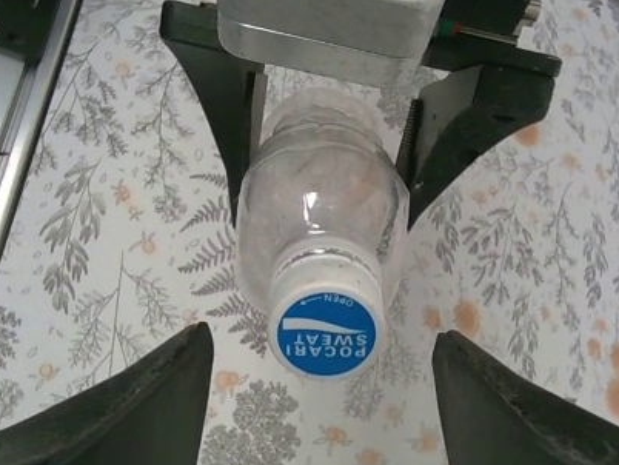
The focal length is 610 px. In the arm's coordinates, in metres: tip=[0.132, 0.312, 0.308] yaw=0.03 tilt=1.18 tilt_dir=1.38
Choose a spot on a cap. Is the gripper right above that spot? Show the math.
Cap: at (327, 330)
Going straight down, the gripper lands at: (312, 345)
Gap right in the image ≈ 0.003 m
Gap up in the image ≈ 0.004 m
Image right, in the arm's axes = (cos(yaw), sin(yaw)) = (cos(0.03), sin(0.03)) = (1.000, 0.030)
Image up, in the arm's axes = (-sin(yaw), cos(yaw)) = (-0.030, 1.000)
Move = gap right * image right + gap up * image up = 0.003 * (1.000, 0.030) + 0.004 * (-0.030, 1.000) = (0.003, 0.004) m
New position = tip + move = (0.132, 0.312) + (0.003, 0.004) = (0.135, 0.316) m
Distance to move = sqrt(0.003^2 + 0.004^2) = 0.005 m
Lined up (within 0.02 m)? 0.005 < 0.02, so yes
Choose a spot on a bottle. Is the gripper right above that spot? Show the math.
Bottle: at (322, 194)
Going straight down, the gripper lands at: (312, 345)
Gap right in the image ≈ 0.008 m
Gap up in the image ≈ 0.047 m
Image right, in the arm's axes = (cos(yaw), sin(yaw)) = (cos(0.03), sin(0.03)) = (1.000, 0.030)
Image up, in the arm's axes = (-sin(yaw), cos(yaw)) = (-0.030, 1.000)
Move = gap right * image right + gap up * image up = 0.008 * (1.000, 0.030) + 0.047 * (-0.030, 1.000) = (0.007, 0.047) m
New position = tip + move = (0.132, 0.312) + (0.007, 0.047) = (0.139, 0.359) m
Distance to move = sqrt(0.007^2 + 0.047^2) = 0.048 m
Lined up (within 0.02 m)? 0.048 >= 0.02, so no
